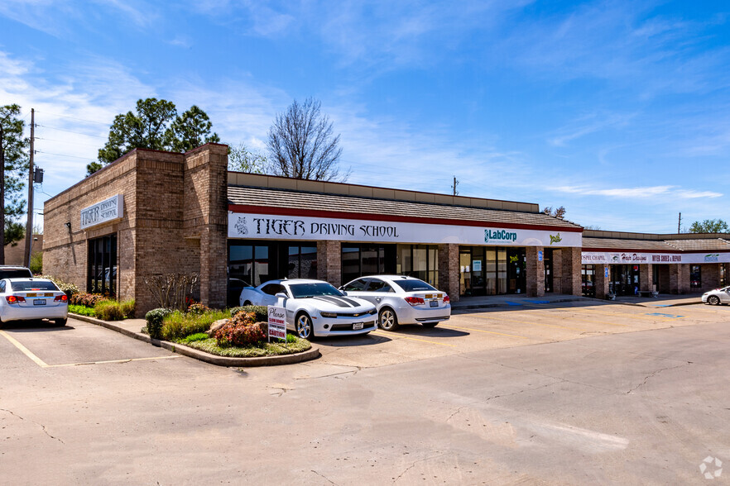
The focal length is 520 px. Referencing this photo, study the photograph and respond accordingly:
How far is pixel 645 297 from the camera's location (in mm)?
33281

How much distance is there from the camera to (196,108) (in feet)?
143

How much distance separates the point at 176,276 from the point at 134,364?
7.69 meters

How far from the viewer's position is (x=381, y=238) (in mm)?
21219

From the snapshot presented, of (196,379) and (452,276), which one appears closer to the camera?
(196,379)

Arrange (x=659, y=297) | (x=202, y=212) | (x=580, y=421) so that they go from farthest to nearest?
(x=659, y=297) → (x=202, y=212) → (x=580, y=421)

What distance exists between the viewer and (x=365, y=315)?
505 inches

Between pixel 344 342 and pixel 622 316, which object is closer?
pixel 344 342

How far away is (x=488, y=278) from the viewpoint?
27969 mm

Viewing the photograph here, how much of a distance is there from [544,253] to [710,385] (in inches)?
882

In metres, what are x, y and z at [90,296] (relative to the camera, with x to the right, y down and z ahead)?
(-10.29, 2.00, 19.55)

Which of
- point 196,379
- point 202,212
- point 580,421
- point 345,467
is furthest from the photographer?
point 202,212

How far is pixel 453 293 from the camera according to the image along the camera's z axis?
23.7 m

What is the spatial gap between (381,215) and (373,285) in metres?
5.98

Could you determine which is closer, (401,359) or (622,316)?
(401,359)

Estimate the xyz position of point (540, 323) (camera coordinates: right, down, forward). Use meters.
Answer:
(5.84, 2.69, 17.38)

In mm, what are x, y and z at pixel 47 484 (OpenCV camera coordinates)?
(-2710, 2067, 4449)

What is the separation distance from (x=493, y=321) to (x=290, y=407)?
11.8 metres

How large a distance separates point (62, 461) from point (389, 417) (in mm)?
3572

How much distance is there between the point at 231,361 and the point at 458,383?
4.30m

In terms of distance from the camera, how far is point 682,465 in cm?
502

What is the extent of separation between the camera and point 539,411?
6.90 meters

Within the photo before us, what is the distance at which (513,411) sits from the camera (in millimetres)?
6879
